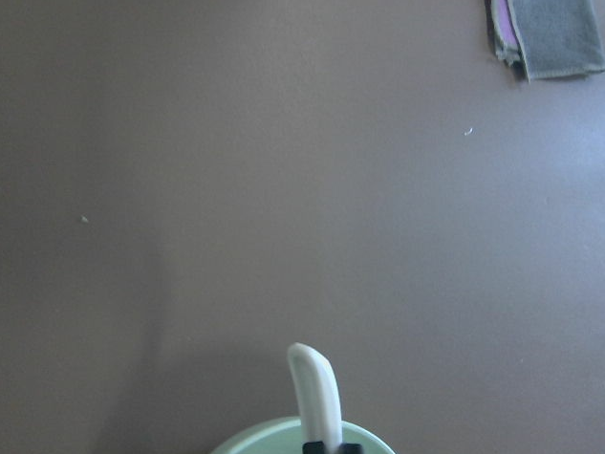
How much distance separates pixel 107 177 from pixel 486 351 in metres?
0.281

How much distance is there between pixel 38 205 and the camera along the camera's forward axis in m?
0.225

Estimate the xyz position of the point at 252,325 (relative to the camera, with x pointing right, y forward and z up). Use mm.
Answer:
(-29, 260, -58)

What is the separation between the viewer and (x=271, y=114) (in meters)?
0.284

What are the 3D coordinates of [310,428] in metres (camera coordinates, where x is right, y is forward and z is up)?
(0.003, 0.157, -0.071)

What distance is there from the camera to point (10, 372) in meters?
0.210

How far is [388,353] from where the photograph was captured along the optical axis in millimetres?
293

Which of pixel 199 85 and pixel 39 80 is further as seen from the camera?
pixel 199 85

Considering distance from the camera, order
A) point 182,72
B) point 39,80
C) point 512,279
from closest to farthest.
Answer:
1. point 39,80
2. point 182,72
3. point 512,279

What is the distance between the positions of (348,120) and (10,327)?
0.230 metres

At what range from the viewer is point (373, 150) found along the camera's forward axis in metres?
0.311

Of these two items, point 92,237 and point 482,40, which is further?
point 482,40

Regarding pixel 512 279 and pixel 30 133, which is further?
pixel 512 279

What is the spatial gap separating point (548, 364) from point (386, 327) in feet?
0.500

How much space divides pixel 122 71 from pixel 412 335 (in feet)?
0.803

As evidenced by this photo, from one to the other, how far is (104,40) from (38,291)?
0.141 meters

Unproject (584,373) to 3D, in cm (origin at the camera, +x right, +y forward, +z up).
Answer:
(23.1, 36.3, -12.0)

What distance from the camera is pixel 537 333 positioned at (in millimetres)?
348

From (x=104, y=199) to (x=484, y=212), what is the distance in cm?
26.8

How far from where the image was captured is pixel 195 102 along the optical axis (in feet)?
0.870

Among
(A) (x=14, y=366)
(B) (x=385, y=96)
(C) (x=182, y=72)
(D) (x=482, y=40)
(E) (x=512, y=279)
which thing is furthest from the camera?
(D) (x=482, y=40)

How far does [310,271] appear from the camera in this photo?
279 millimetres

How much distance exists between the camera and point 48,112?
23.3cm
